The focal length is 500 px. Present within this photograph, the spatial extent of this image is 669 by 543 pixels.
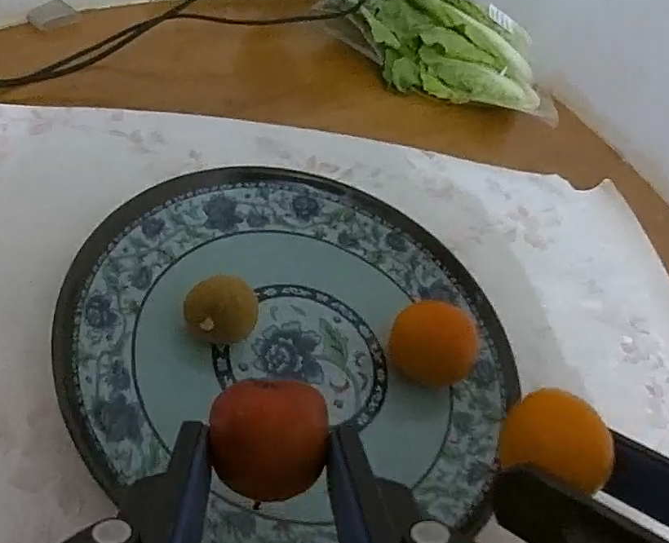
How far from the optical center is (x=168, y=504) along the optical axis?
81mm

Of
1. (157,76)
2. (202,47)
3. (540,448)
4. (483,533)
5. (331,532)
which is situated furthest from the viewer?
(202,47)

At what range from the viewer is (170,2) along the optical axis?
38.6 cm

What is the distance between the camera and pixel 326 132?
0.312 m

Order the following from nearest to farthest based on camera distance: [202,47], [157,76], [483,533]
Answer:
[483,533] → [157,76] → [202,47]

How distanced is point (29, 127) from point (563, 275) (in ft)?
1.051

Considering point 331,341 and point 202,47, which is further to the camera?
point 202,47

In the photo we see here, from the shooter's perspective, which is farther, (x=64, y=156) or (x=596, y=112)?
(x=596, y=112)

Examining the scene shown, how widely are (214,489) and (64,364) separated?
0.059 m

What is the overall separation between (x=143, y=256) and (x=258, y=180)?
0.065m

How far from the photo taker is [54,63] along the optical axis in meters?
0.268

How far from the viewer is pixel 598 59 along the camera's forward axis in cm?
52.1

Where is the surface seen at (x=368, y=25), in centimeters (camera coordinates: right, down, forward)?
(3.4, -20.6, 38.5)

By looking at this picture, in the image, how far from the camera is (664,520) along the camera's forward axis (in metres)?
0.114

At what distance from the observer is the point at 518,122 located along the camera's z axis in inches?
17.96

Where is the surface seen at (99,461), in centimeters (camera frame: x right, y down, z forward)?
(-6.3, 5.2, 11.9)

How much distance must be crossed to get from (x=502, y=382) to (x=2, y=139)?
26.3 cm

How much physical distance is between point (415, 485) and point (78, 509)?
11.2 cm

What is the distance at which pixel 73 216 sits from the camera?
193 millimetres

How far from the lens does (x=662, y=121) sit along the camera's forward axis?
0.495 metres

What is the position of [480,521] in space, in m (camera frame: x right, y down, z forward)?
(0.051, 0.081, 0.147)

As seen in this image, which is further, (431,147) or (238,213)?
(431,147)

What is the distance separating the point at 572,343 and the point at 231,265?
187 mm
